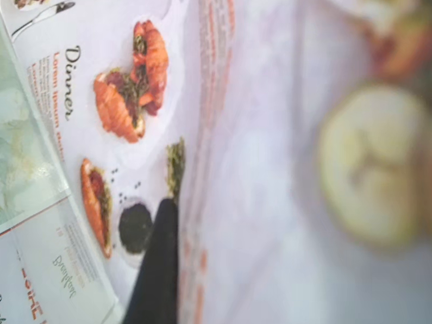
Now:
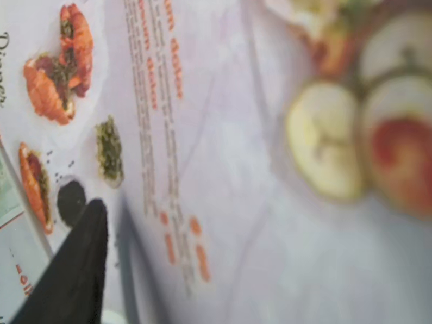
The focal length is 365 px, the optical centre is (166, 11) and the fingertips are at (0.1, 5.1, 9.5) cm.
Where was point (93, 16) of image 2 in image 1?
[170, 33]
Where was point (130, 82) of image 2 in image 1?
[198, 100]
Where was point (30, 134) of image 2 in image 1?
[95, 149]
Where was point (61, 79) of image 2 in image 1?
[132, 95]
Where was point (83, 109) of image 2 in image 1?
[154, 128]
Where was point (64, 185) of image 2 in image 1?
[129, 207]
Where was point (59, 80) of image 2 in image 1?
[129, 97]
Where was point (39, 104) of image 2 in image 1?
[108, 120]
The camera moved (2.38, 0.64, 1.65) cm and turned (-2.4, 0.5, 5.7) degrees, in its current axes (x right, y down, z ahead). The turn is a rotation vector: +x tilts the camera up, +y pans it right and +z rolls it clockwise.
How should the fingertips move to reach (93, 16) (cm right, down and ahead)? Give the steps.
Match in image 1: (170, 33)
Lens distortion: small
With the camera's turn undone = (170, 33) rotated by (2.4, -0.5, -5.7) degrees = (168, 17)
Disparity in x = 168 - 93 = 75 px
Pixels from centre = 168 - 166 = 2 px
Depth = (focal length * move right - pixels from centre * move ahead) / disparity = (365 * 2.38 - 2 * 1.65) / 75 = (868.7 - 3.3) / 75 = 865.4 / 75 = 11.5 cm
Right of the camera = (x - centre x) * depth / focal length = (93 - 166) * 11.5 / 365 = -2.3 cm
Down from the camera = (y - centre y) * depth / focal length = (16 - 11) * 11.5 / 365 = 0.2 cm
From the fingertips = (right, down, depth) - fingertips = (-2.3, 0.2, 11.5) - (0.1, 5.1, 9.5) = (-2.4, -4.9, 2.0) cm
Between the fingers? no
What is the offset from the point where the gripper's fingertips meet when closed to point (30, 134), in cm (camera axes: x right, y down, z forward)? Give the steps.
Match in image 1: (95, 149)
Lens distortion: small
With the camera's turn undone = (95, 149) rotated by (2.4, -0.5, -5.7) degrees = (106, 138)
Disparity in x = 106 - 30 = 76 px
Pixels from centre = 106 - 166 = -60 px
Depth = (focal length * move right - pixels from centre * move ahead) / disparity = (365 * 2.38 - (-60) * 1.65) / 76 = (868.7 - (-99)) / 76 = 967.7 / 76 = 12.7 cm
Right of the camera: about -4.7 cm
Down from the camera: about 4.0 cm
From the fingertips = (right, down, depth) - fingertips = (-4.7, 4.0, 12.7) - (0.1, 5.1, 9.5) = (-4.8, -1.1, 3.2) cm
Between the fingers? no
